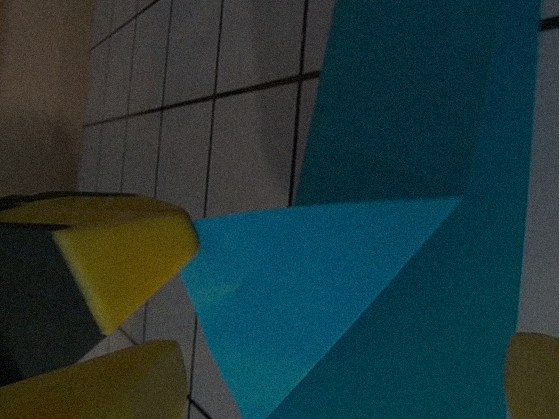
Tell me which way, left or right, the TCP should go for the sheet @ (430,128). right
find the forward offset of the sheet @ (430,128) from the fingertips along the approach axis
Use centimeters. 8.3 cm
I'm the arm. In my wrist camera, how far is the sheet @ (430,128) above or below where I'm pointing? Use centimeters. 1.7 cm up
